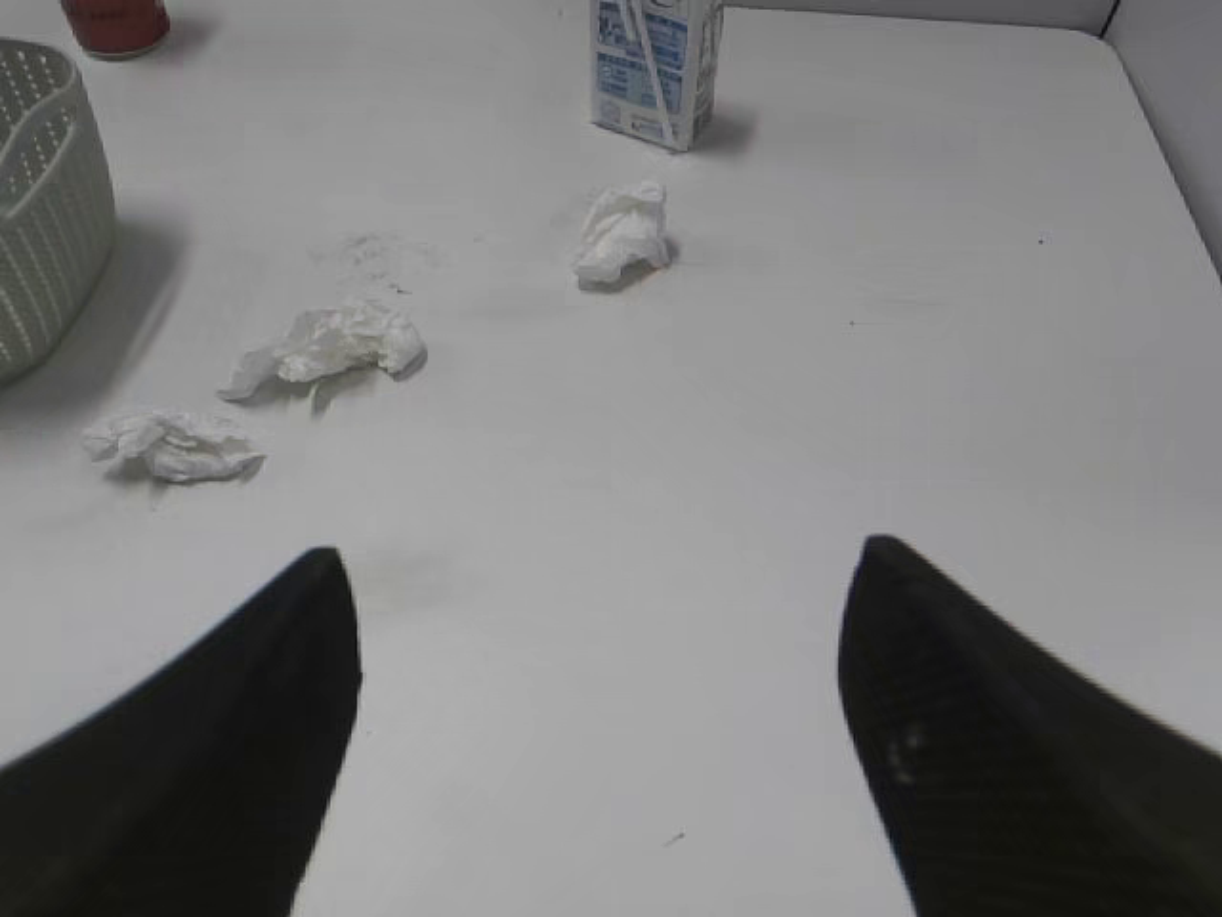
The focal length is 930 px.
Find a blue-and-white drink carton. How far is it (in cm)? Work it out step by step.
Location: (655, 71)
Endpoints: (590, 76), (715, 76)
Size in the image = 715 − 590 = 125 px
Actual size ≈ 6.5 cm
Distance = focal length × actual size / size in the image = 930 × 6.5 / 125 = 48.4 cm
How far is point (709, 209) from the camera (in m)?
0.475
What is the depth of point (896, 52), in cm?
57.3
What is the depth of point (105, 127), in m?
0.520
